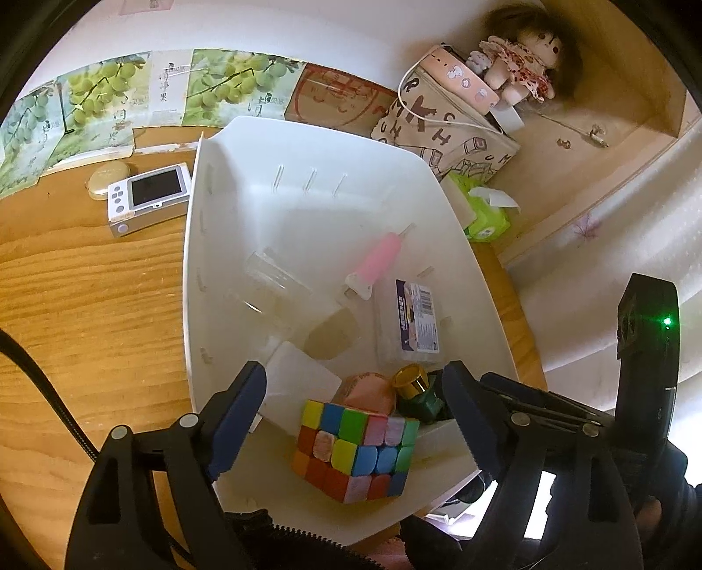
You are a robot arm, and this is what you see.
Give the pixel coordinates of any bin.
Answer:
column 211, row 281
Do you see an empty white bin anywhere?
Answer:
no
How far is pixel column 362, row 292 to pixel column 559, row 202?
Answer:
364 millimeters
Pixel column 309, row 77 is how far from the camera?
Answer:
287 millimeters
